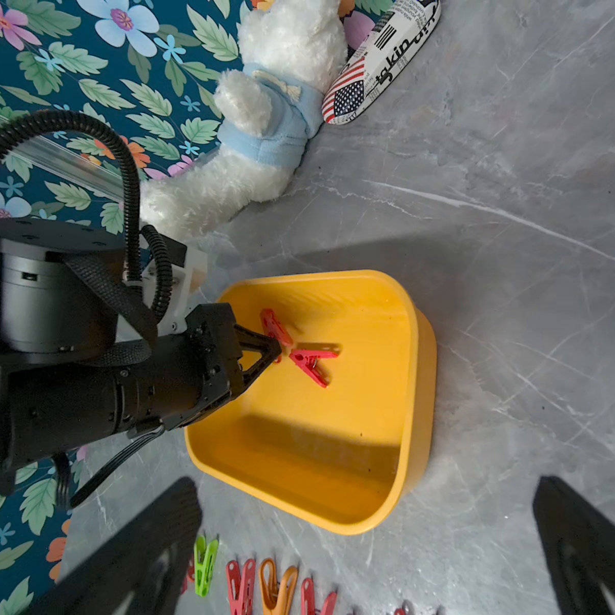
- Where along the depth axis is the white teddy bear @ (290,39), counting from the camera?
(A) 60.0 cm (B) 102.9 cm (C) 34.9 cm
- (C)
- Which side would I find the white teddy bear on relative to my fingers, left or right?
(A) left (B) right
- (A)
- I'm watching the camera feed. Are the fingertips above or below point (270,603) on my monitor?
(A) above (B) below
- (A)
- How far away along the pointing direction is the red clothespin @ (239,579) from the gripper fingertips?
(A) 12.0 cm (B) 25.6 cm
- (A)
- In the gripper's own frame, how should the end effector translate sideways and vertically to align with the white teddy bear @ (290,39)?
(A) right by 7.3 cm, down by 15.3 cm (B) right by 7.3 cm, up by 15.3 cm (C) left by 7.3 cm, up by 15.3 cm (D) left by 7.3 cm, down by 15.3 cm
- (C)
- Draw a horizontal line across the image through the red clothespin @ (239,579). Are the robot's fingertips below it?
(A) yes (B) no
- (B)
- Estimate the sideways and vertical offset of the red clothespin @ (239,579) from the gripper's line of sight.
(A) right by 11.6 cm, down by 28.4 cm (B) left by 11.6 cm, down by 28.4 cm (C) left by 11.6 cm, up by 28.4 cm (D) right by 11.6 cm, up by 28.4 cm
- (B)
